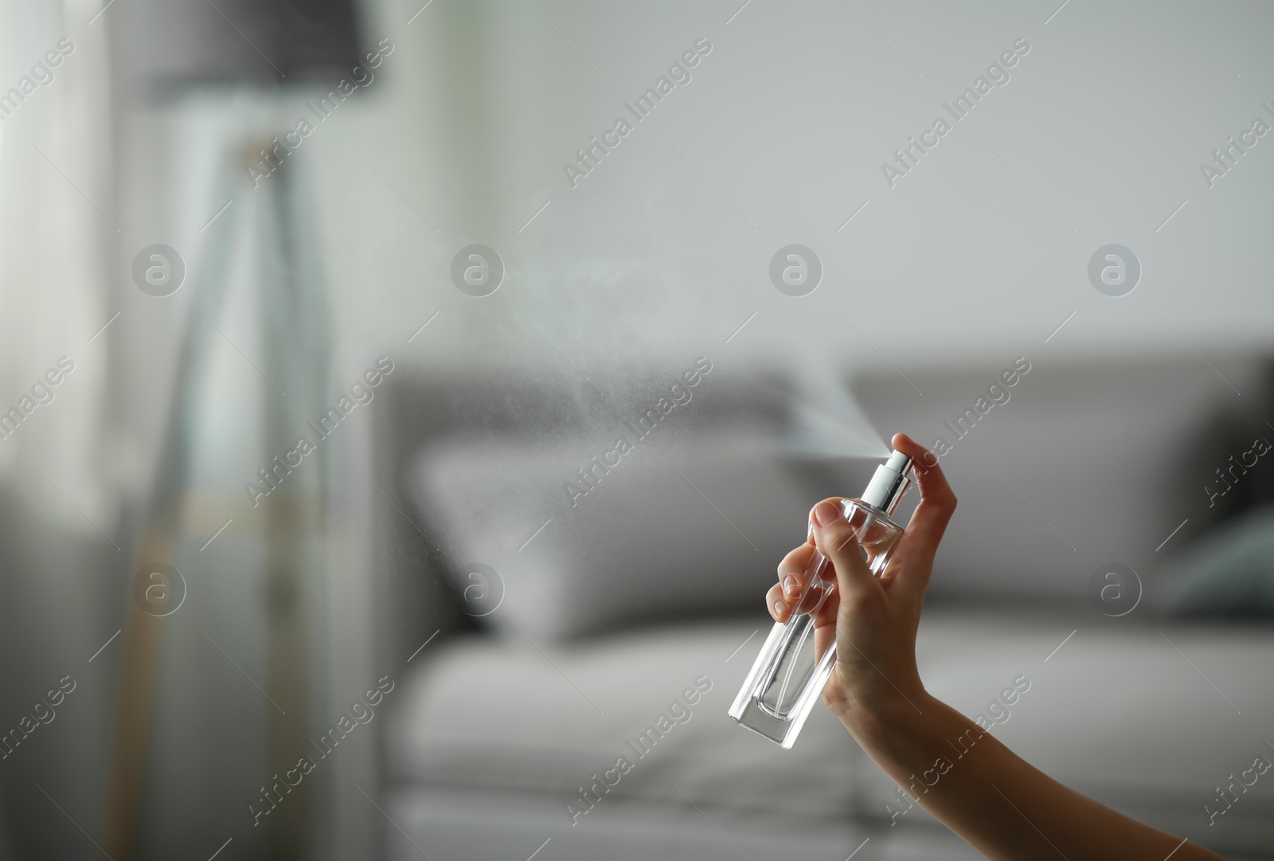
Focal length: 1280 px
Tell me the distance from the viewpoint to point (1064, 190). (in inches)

57in

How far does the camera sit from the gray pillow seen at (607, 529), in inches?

61in

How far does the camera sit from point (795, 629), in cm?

130cm

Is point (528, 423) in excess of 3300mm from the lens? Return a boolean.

False

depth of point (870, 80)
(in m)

1.48m

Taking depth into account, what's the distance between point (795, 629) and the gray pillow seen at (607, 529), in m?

0.32m

